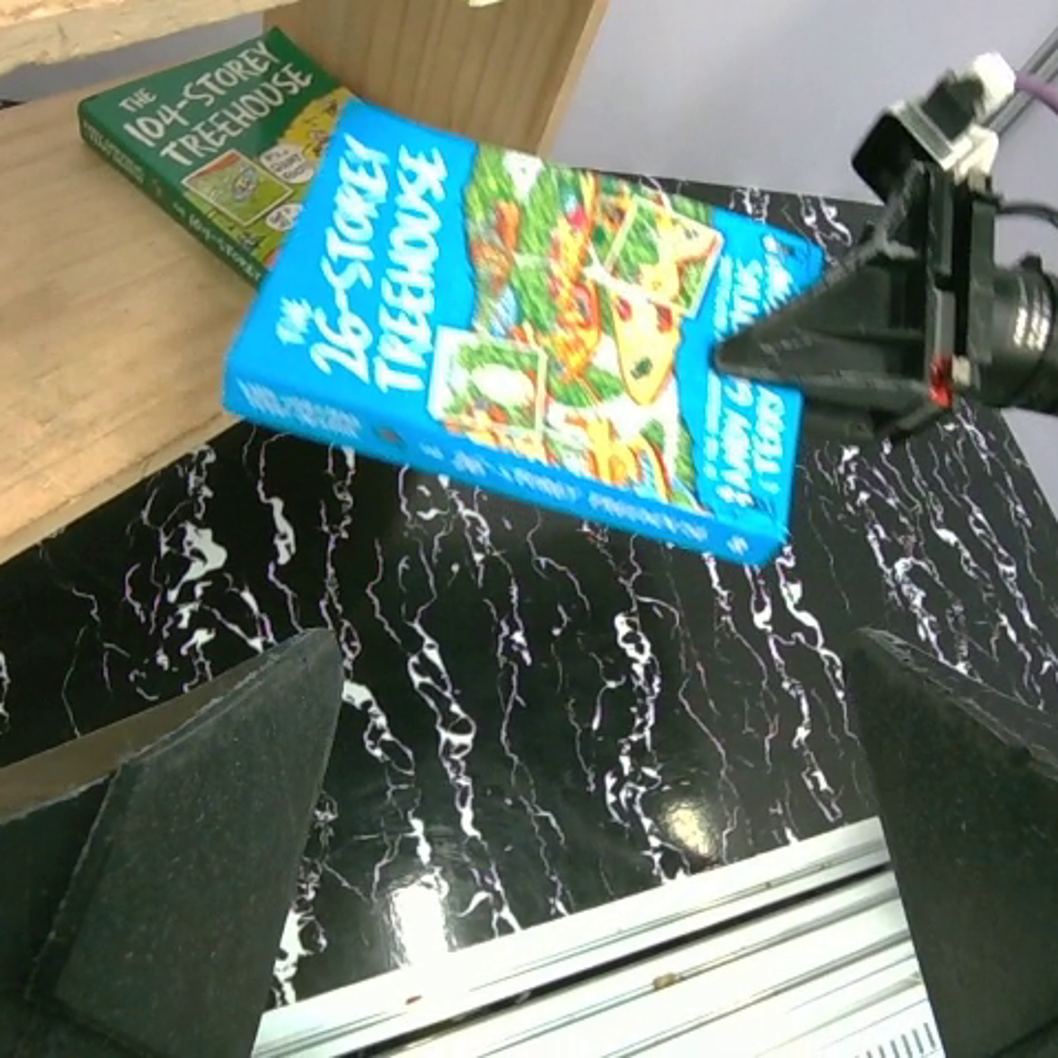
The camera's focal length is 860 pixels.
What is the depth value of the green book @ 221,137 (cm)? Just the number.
44
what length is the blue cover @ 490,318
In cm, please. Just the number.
20
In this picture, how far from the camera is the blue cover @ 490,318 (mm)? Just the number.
304
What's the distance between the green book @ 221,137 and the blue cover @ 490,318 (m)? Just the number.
0.25
